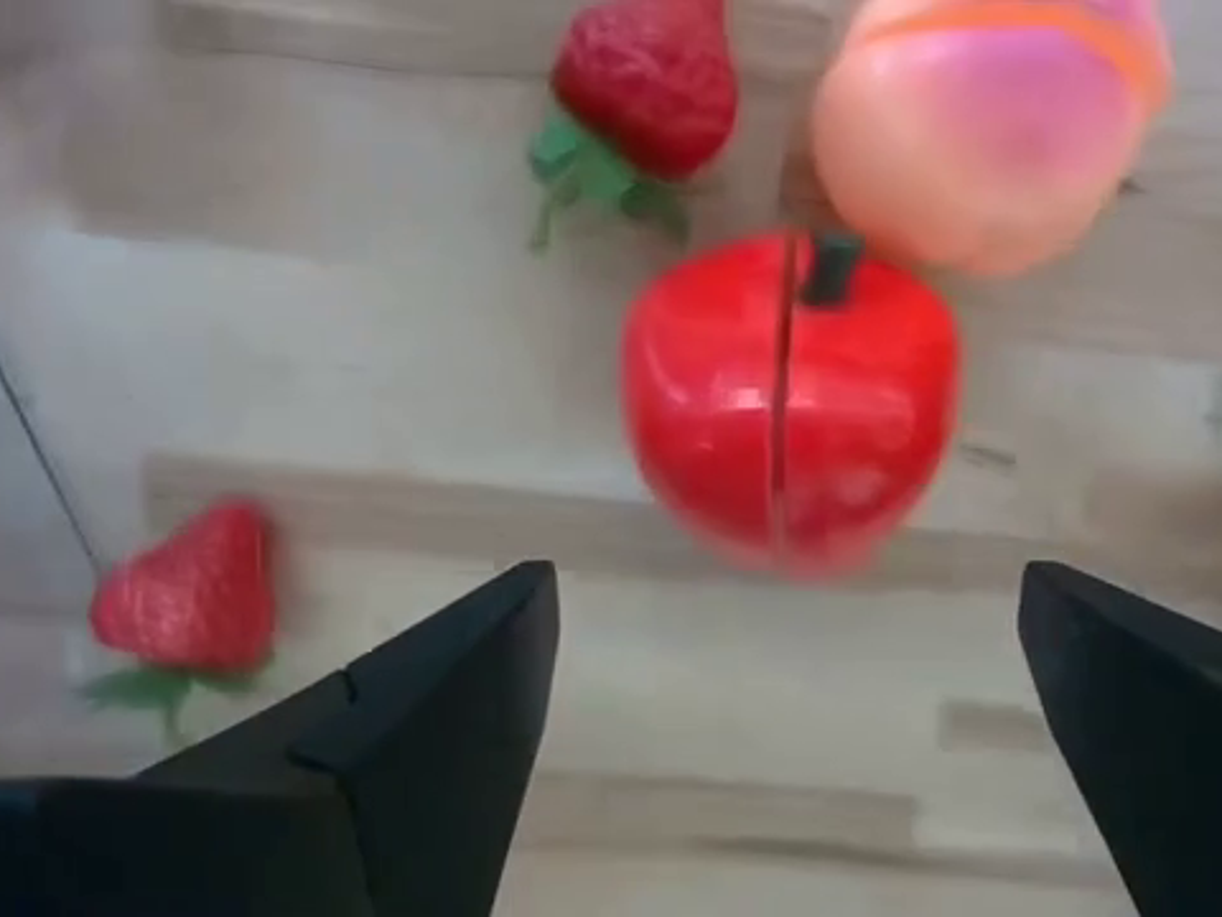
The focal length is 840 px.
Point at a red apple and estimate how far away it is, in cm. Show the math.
Pixel: (790, 396)
Endpoints: (621, 360), (950, 443)
Apparent size = sqrt((950 - 621)^2 + (443 - 360)^2) = 339 px
Real size: about 5.6 cm
Depth = focal length * real size / apparent size = 840 * 5.6 / 339 = 13.9 cm
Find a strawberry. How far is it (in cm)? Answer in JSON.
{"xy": [645, 75], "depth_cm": 13.1}
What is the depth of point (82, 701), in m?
0.195
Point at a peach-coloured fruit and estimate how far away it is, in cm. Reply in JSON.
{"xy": [989, 115], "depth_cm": 12.0}
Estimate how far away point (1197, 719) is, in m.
0.075
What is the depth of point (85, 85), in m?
0.155
